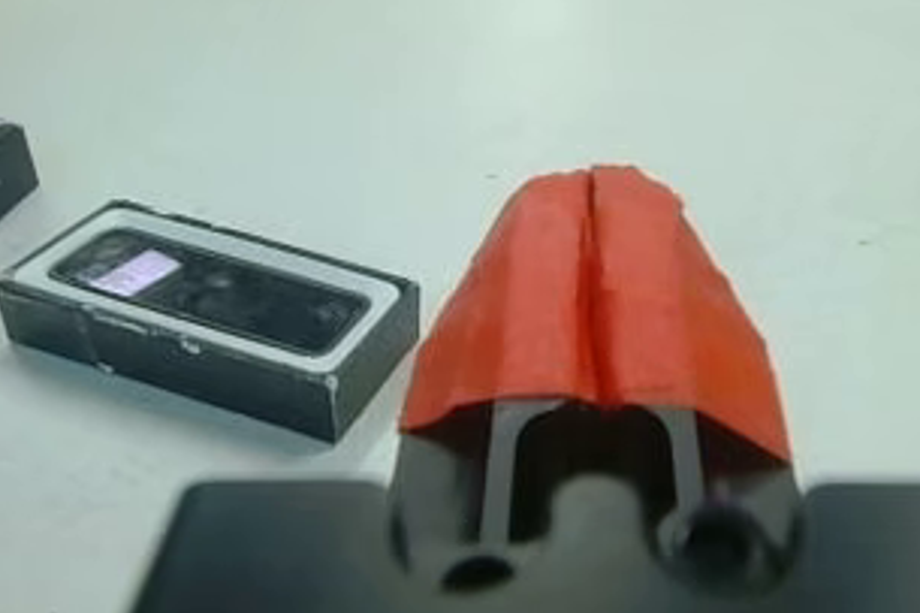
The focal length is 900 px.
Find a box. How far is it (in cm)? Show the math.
Position in the image: (266, 330)
Opposite edges: (24, 260), (392, 367)
Span in pixels = sqrt((392 - 24)**2 + (367 - 260)**2) = 383 px
Physical span ~ 11.1 cm
Depth = focal length * physical span / span in pixels = 900 * 11.1 / 383 = 26.1 cm
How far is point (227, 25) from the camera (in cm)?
45.4
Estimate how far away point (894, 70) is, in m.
0.479
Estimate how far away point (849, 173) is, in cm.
38.5
